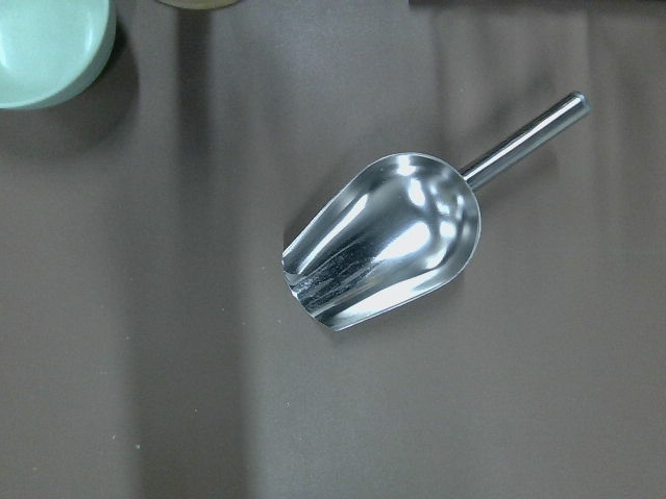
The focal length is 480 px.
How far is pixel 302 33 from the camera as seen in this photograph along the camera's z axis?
36.9 centimetres

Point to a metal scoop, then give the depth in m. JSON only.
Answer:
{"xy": [385, 240], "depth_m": 0.356}

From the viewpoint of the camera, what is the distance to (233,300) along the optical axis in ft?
1.218

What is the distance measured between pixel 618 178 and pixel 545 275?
0.096 meters

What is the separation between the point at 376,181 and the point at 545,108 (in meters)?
0.151

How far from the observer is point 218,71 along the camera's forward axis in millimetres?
368

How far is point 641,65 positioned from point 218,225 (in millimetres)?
355

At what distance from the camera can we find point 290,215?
37.1cm

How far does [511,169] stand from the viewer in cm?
37.6

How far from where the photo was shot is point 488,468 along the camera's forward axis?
38.0 centimetres

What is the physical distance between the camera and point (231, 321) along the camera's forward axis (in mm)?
372

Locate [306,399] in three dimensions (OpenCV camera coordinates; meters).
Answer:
(-0.020, 0.117, 0.375)

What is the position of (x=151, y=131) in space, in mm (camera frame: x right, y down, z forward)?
(-138, -90, 367)

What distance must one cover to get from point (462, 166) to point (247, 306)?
19.9 centimetres

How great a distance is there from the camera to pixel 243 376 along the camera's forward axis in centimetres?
37.3
